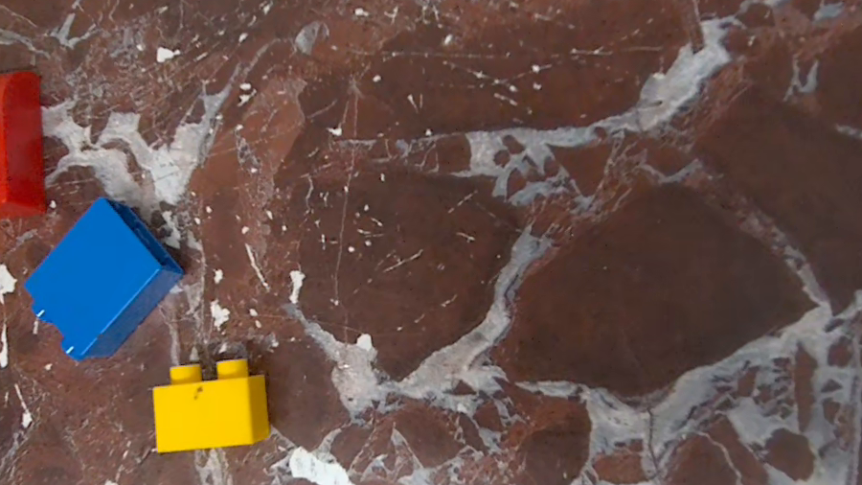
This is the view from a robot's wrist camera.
Vertical direction of the blue lego near x=107, y=274 from the small yellow lego near x=210, y=413 in the frame: up
Answer: to be horizontally centred in the photo, the blue lego near x=107, y=274 moves right.
